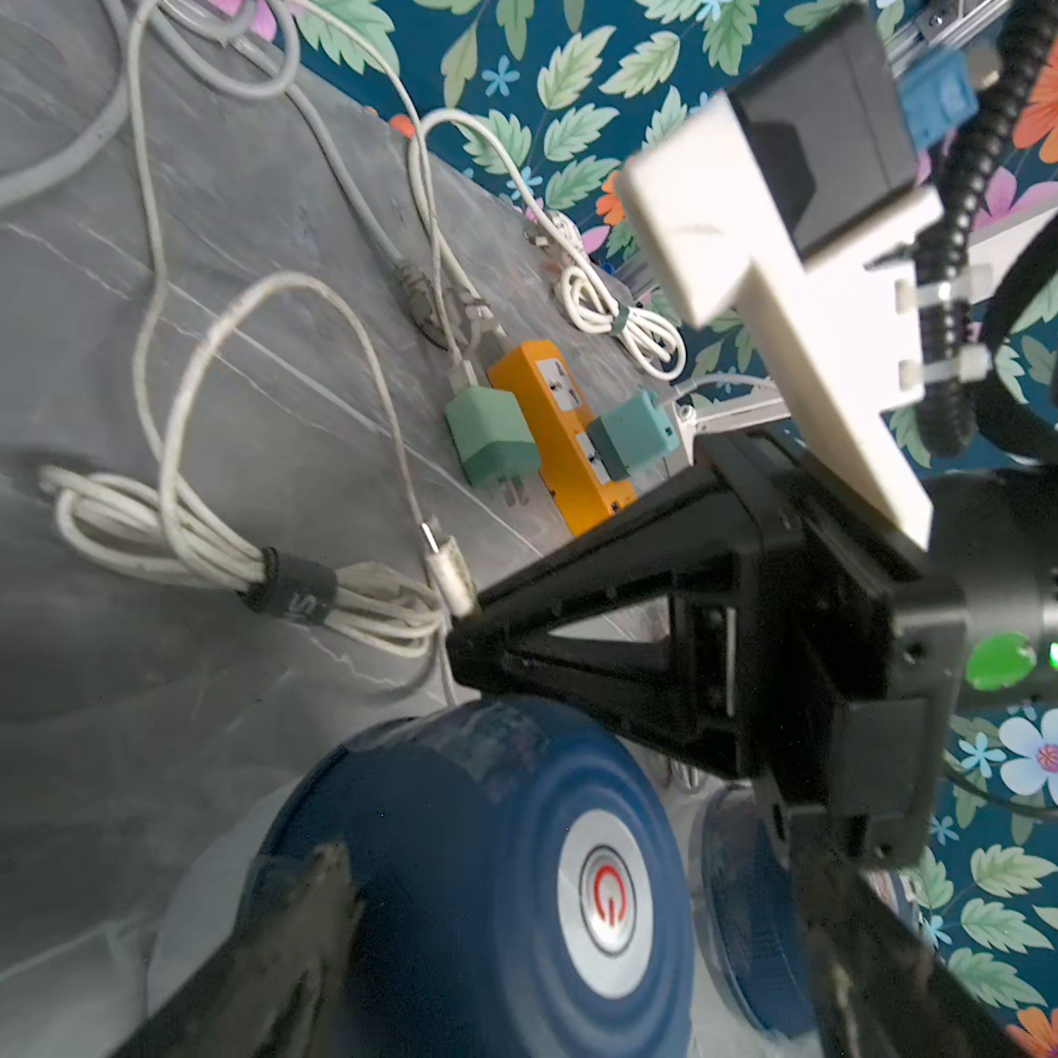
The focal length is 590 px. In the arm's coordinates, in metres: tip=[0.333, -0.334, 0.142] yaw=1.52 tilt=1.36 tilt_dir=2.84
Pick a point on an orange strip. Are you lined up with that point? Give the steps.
Orange strip: at (565, 431)
Going straight down, the gripper lands at: (576, 870)
Gap right in the image ≈ 0.080 m
Gap up in the image ≈ 0.268 m
Image right, in the arm's axes = (cos(yaw), sin(yaw)) = (cos(1.52), sin(1.52)) = (0.051, 0.999)
Image up, in the arm's axes = (-sin(yaw), cos(yaw)) = (-0.999, 0.051)
Move = gap right × image right + gap up × image up = 0.080 × (0.051, 0.999) + 0.268 × (-0.999, 0.051) = (-0.264, 0.094) m
New position = tip + move = (0.333, -0.334) + (-0.264, 0.094) = (0.069, -0.240) m
Distance to move = √((-0.264)² + 0.094²) = 0.280 m
Lined up (within 0.02 m)? 0.280 ≥ 0.02, so no
